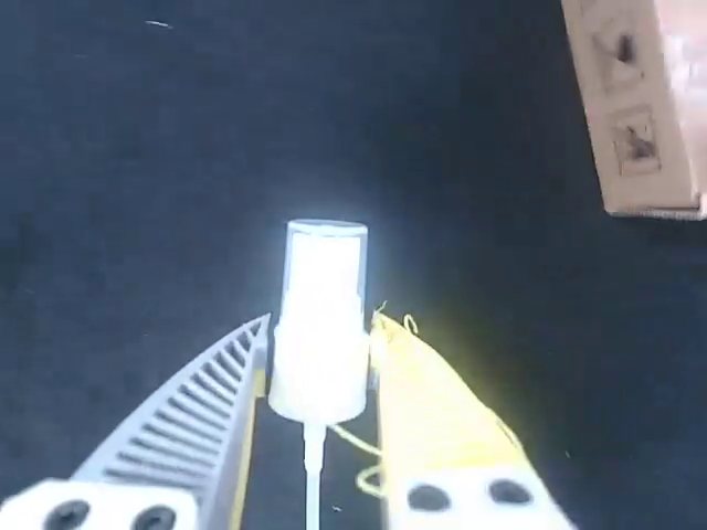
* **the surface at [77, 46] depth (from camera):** 21 centimetres
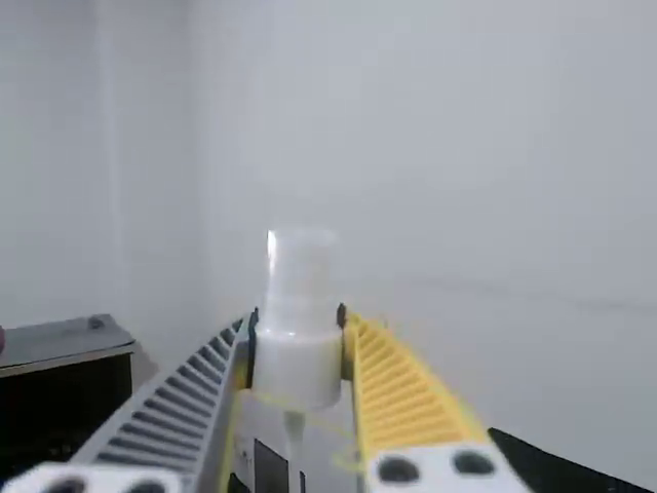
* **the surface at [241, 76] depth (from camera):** 103 centimetres
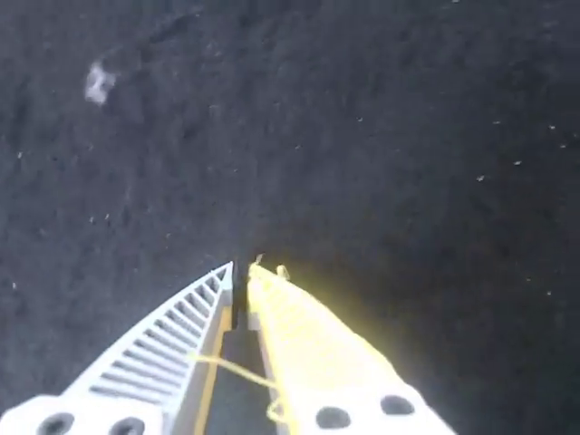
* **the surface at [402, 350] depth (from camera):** 13 centimetres
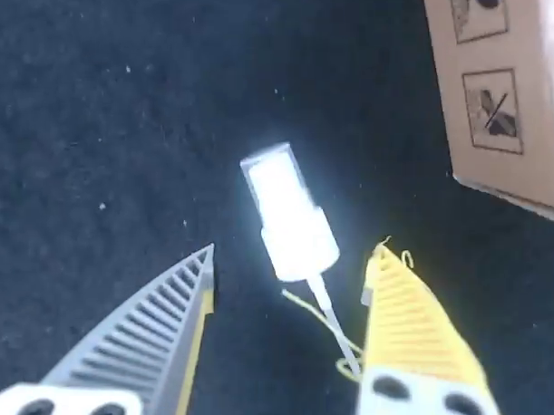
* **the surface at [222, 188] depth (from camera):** 15 centimetres
